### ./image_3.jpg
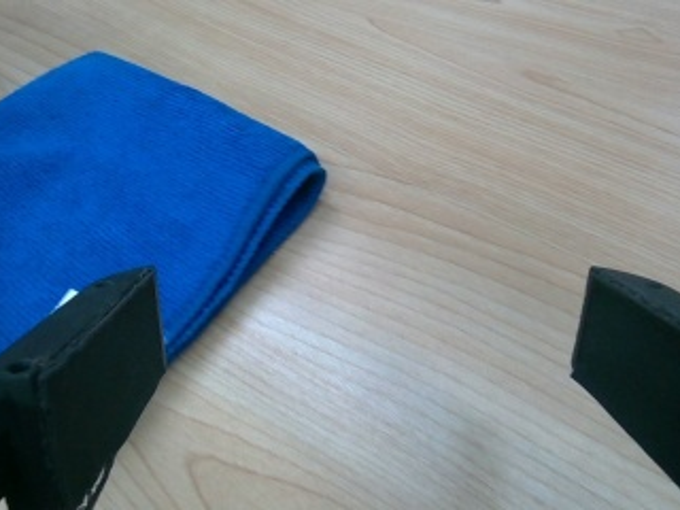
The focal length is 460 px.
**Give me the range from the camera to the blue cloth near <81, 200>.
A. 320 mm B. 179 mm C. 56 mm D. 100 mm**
B

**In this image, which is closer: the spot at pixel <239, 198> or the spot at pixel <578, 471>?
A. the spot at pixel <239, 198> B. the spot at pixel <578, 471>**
B

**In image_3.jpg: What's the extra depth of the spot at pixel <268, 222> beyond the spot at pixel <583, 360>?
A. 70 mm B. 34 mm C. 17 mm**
A

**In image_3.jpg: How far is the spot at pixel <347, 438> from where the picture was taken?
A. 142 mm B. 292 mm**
A

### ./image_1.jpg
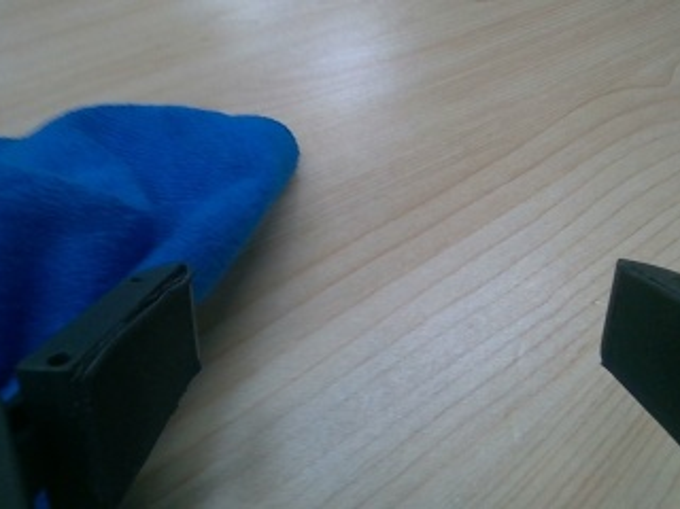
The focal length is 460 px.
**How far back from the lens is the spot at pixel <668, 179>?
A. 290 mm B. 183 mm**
B

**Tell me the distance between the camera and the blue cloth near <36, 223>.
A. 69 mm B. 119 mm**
B

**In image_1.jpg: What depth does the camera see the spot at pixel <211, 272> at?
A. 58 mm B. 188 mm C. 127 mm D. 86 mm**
C

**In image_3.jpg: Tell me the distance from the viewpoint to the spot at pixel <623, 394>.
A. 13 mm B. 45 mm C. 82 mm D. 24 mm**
C

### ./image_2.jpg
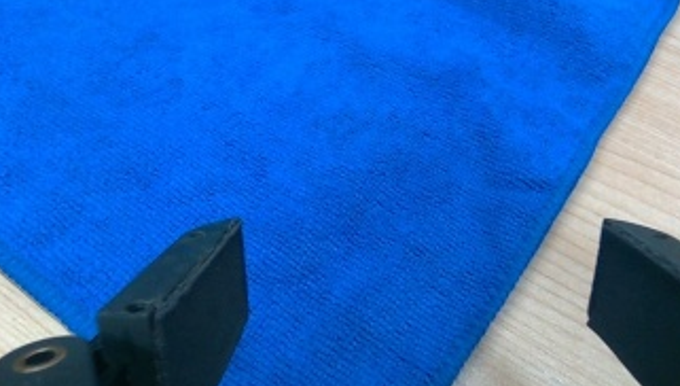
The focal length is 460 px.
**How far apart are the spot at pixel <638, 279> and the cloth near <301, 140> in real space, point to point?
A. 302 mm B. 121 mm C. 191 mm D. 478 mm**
B

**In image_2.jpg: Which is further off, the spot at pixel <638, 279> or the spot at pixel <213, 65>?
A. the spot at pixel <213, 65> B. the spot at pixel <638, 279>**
A

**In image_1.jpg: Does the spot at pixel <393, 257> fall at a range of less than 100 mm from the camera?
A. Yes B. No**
B

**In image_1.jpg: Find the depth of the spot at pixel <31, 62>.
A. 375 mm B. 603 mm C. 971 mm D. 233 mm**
D

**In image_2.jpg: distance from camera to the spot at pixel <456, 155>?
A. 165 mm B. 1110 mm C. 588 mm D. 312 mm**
A

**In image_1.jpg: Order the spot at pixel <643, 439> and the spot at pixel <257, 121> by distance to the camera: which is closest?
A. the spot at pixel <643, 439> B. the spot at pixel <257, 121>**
A

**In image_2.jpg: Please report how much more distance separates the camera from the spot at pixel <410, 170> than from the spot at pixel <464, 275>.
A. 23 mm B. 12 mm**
A

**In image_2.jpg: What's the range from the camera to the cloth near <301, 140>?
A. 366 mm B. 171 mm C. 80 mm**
B

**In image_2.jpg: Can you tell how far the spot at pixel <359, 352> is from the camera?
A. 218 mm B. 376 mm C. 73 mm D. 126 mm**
D

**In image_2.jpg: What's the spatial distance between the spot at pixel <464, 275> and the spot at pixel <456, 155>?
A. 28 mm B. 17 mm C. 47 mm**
C

